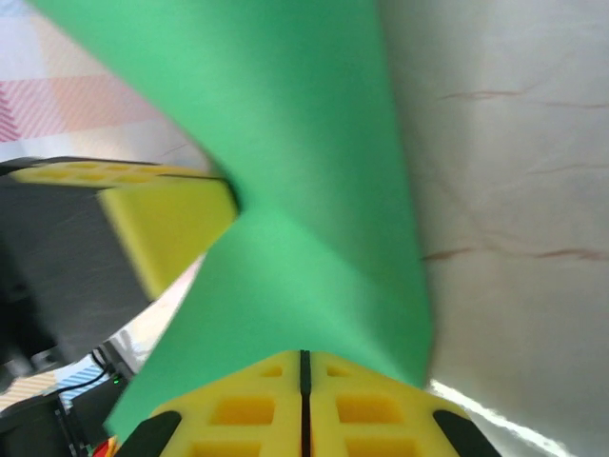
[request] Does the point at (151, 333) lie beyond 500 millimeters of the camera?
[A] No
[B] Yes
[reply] A
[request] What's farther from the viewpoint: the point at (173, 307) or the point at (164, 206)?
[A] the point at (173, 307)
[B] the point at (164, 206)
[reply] A
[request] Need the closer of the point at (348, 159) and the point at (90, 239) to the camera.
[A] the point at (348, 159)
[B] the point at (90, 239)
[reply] A
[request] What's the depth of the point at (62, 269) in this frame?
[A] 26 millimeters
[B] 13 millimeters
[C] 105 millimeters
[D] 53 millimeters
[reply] C
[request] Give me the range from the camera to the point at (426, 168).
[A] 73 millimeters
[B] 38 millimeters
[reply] A
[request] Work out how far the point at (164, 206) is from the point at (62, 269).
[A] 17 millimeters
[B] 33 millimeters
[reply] B
